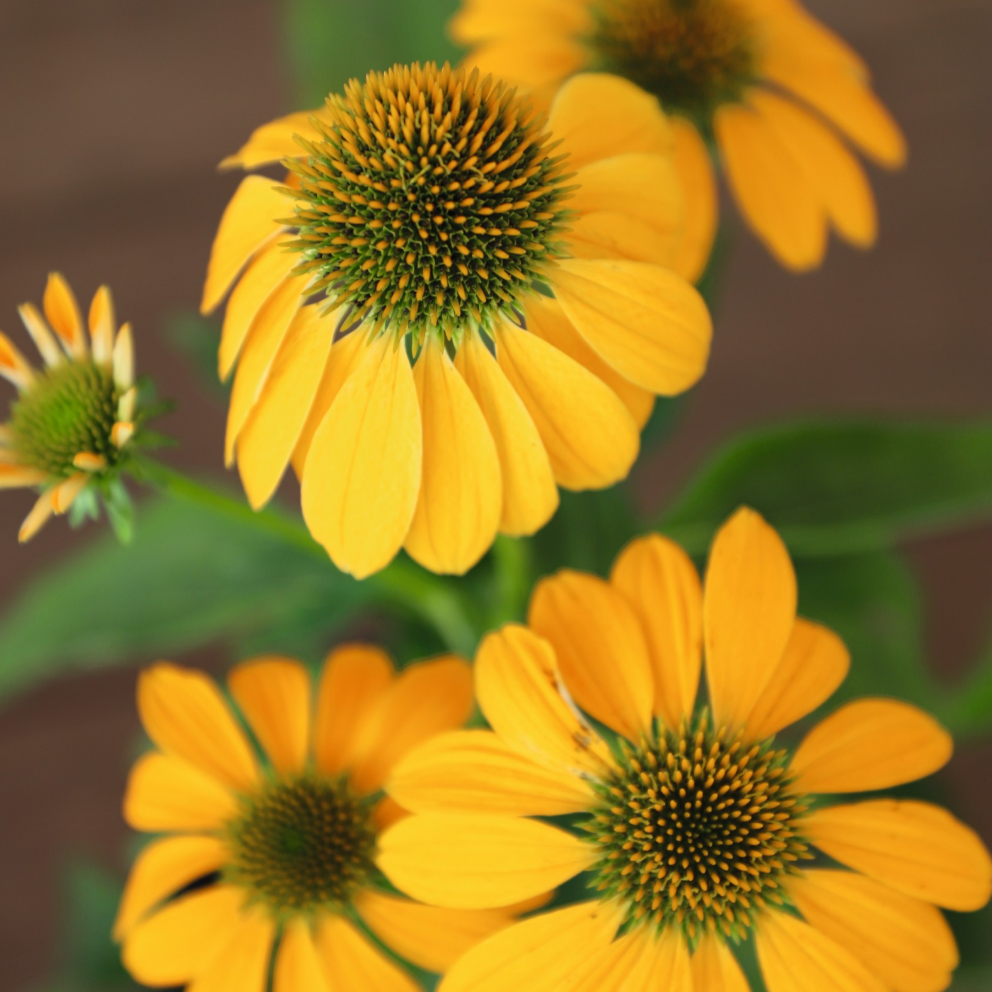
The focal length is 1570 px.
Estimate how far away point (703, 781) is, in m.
0.220
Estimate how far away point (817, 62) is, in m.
0.264
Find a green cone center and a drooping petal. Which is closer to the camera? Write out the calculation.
Green cone center: at (302, 844), depth: about 23.2 cm
Drooping petal: at (366, 463), depth: about 20.2 cm
Comparison: 20.2 < 23.2
Closer to the camera: drooping petal
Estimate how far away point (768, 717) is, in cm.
22.1
